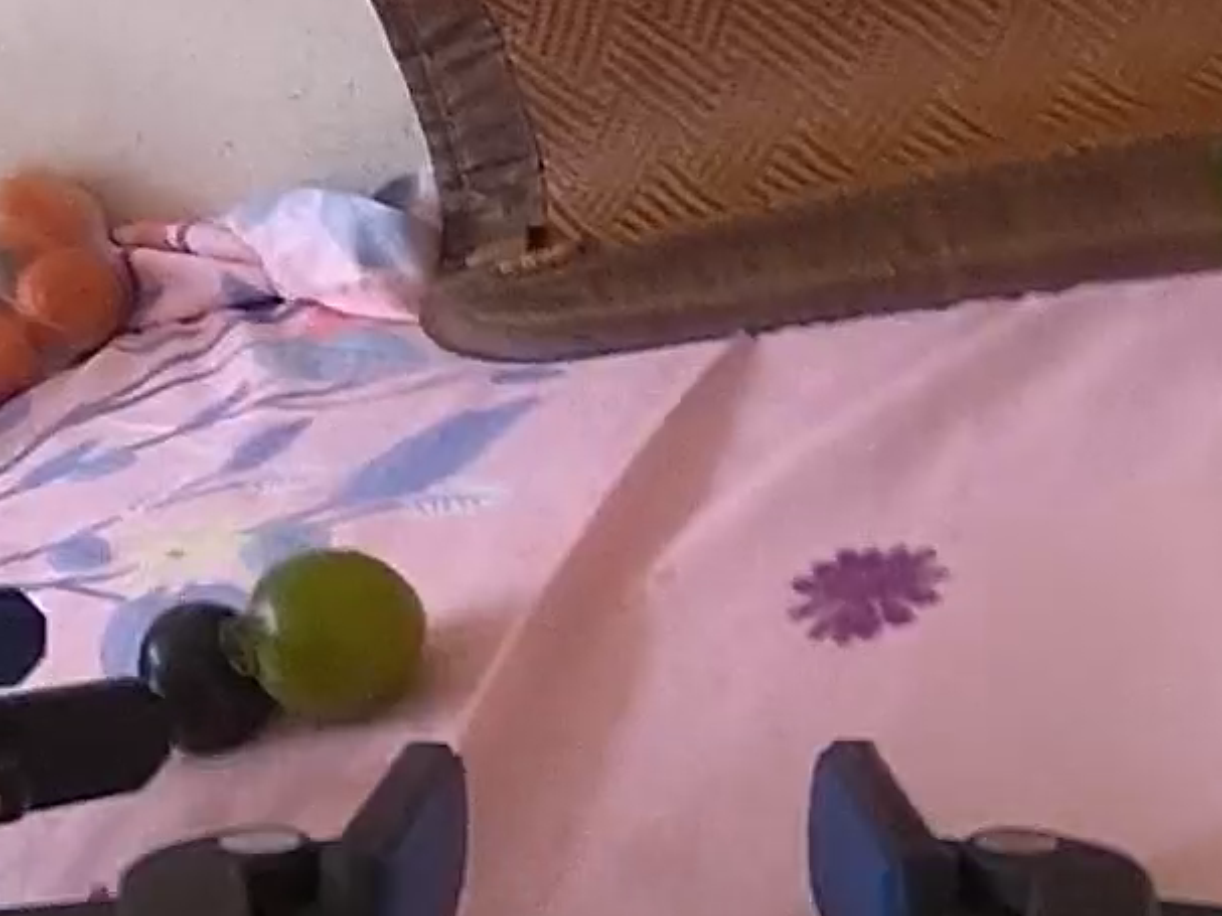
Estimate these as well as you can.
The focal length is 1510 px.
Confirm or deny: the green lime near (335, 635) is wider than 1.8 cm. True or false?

true

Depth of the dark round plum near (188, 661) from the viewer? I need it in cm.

around 24 cm

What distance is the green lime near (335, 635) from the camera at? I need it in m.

around 0.24 m

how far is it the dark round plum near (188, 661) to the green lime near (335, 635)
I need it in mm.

around 29 mm

